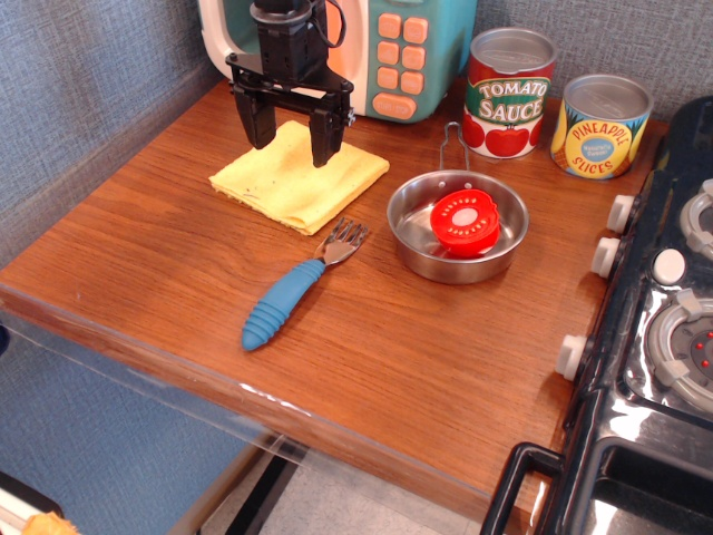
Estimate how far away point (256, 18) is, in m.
0.432
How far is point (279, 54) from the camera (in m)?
0.452
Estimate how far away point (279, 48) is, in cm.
44.9
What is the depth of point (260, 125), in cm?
51.4
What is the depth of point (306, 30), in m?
0.452
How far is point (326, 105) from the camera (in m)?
0.466
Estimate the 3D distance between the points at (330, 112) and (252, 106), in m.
0.068
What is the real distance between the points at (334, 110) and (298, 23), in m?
0.063
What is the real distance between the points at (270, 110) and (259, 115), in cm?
1.5
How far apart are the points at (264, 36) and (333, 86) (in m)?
0.056
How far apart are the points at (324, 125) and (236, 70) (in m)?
0.084
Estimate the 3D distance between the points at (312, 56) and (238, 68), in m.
0.061
